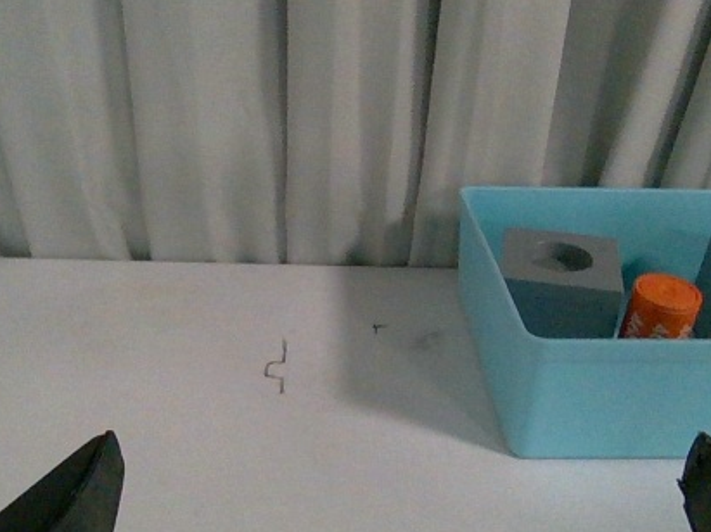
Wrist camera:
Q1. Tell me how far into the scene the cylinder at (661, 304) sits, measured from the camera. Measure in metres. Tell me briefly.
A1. Maybe 0.486 metres.

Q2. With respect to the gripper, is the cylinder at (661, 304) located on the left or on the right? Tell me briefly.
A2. Right, that's it.

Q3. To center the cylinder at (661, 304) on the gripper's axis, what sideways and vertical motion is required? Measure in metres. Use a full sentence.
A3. It's 0.229 metres right and 0.179 metres down in the gripper's frame.

